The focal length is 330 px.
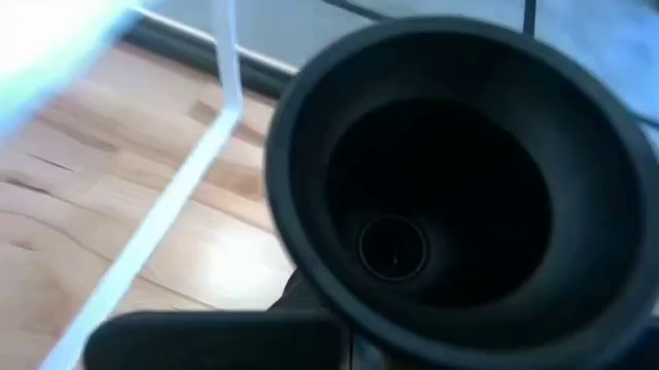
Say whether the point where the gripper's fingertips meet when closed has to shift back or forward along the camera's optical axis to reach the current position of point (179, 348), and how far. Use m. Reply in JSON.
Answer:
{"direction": "back", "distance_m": 0.073}

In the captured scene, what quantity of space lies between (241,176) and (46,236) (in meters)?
0.129

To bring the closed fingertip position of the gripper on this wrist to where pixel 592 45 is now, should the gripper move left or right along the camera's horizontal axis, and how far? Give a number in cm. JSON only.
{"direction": "right", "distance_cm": 151.3}

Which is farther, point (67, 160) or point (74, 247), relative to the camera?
point (67, 160)

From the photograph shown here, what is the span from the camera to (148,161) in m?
0.249

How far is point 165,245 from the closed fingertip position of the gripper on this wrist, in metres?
0.169

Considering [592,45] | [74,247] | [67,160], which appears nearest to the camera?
[74,247]

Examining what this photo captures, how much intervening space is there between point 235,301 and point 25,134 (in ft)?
0.653

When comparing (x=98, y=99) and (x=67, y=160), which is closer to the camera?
(x=67, y=160)

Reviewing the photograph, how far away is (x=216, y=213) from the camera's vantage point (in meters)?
0.240

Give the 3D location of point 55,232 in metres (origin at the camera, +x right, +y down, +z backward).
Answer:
(-0.179, 0.030, -0.215)

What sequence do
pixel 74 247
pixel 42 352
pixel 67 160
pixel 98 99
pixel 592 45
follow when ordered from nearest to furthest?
1. pixel 42 352
2. pixel 74 247
3. pixel 67 160
4. pixel 98 99
5. pixel 592 45

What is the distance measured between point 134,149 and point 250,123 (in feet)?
0.296

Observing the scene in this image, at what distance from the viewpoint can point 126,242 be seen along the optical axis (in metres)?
0.221

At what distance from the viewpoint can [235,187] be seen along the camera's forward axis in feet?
0.827

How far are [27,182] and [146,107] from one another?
96 millimetres

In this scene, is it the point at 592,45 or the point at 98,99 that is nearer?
the point at 98,99

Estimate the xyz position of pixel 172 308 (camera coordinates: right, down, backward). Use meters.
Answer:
(-0.099, 0.077, -0.207)

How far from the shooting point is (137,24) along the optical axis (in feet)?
0.964

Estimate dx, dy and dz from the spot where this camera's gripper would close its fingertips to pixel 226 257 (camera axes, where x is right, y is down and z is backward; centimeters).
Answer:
(-8.2, 3.0, -11.9)

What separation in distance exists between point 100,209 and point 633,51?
274.7 cm

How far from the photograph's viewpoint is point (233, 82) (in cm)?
25.2

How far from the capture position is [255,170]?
10.32 inches

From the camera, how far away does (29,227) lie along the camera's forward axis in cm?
21.4

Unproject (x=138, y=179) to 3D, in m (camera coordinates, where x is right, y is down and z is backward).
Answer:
(-0.140, -0.005, -0.242)

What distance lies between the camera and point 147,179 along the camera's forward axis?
243mm

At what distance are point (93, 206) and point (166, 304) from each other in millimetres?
88
